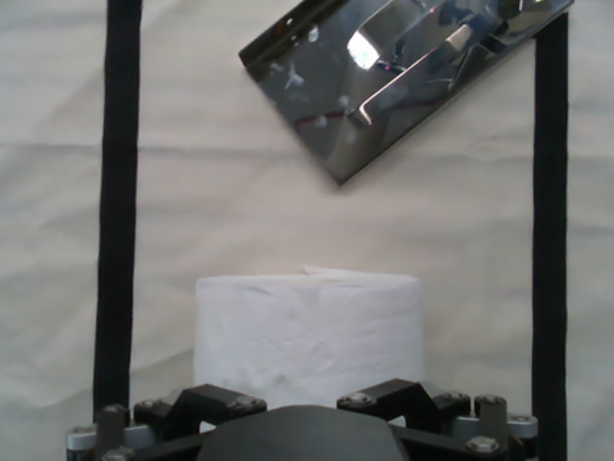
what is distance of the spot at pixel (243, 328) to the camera about 10.0 inches
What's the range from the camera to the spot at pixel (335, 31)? about 14.0 inches
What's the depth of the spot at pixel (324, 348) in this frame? about 9.8 inches
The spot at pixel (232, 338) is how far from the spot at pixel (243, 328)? about 0.3 inches
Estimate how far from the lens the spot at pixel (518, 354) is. about 14.0 inches
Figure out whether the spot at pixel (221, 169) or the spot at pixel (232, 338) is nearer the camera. the spot at pixel (232, 338)
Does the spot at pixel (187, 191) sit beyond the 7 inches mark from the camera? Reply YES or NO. YES
